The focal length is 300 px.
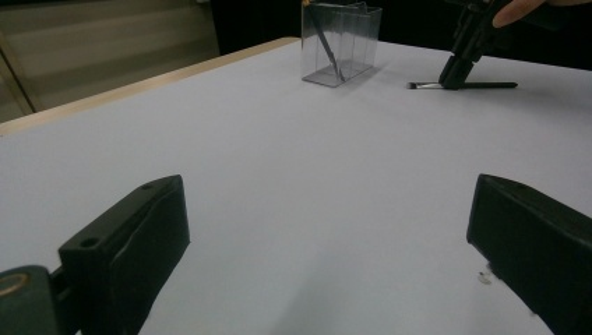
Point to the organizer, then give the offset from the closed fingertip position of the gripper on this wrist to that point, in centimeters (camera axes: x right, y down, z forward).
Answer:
(341,42), offset (4.7, -16.6, 27.0)

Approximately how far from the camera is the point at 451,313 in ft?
0.511

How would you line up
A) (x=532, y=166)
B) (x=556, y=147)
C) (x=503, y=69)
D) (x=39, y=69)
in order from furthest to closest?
(x=39, y=69) > (x=503, y=69) > (x=556, y=147) > (x=532, y=166)

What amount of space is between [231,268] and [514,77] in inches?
19.51

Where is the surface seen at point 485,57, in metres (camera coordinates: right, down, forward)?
(0.331, -0.193, 0.528)

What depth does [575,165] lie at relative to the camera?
0.876ft

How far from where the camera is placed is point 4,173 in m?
0.248

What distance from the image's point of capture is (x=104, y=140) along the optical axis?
29.5 cm

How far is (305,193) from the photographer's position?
233 millimetres

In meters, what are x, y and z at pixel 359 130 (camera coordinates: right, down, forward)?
(0.066, -0.039, 0.316)

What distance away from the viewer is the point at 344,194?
0.231 m

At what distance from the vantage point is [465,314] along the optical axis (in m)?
0.155

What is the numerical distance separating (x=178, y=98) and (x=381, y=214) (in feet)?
0.961

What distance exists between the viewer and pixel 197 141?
294mm

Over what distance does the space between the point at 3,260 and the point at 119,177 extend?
8.7 centimetres

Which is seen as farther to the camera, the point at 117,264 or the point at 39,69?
the point at 39,69

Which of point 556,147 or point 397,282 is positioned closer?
point 397,282

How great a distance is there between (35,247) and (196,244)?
0.099 metres
